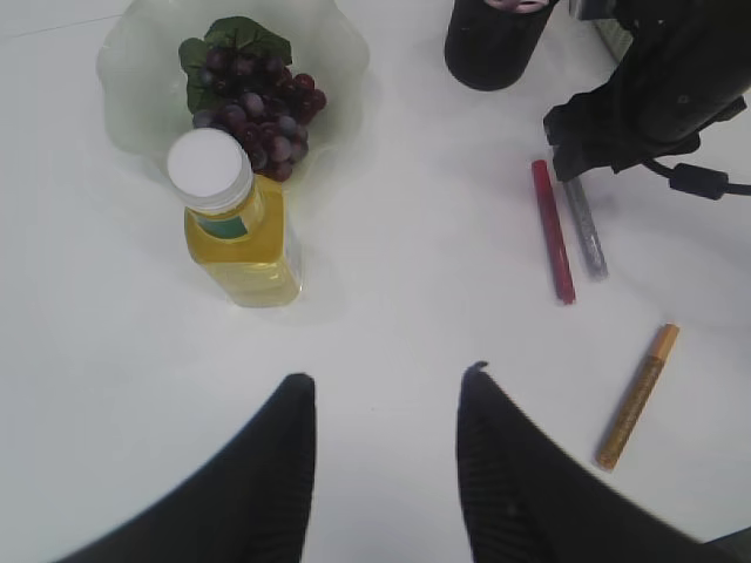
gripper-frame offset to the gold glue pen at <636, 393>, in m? 0.198 m right; 0.183 m down; 0.285 m forward.
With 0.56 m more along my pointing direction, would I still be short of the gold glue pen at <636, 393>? No.
